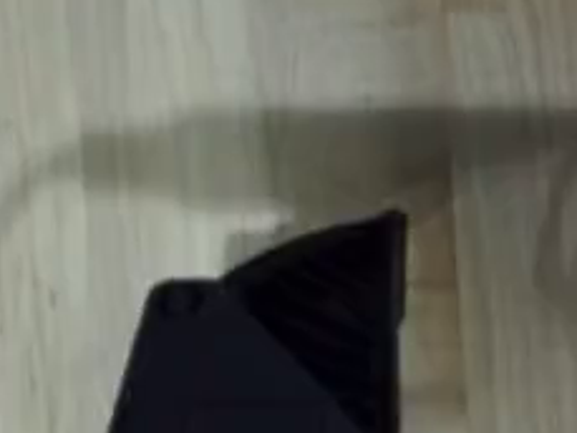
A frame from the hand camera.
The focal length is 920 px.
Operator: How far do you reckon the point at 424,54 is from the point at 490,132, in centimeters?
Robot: 3.0
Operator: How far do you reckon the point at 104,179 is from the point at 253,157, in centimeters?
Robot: 4.3
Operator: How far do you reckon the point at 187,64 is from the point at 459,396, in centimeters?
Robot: 12.4
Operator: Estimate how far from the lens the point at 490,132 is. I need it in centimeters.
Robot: 26.1
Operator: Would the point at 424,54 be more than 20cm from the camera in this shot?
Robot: Yes.
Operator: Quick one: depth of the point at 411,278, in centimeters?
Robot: 26.3
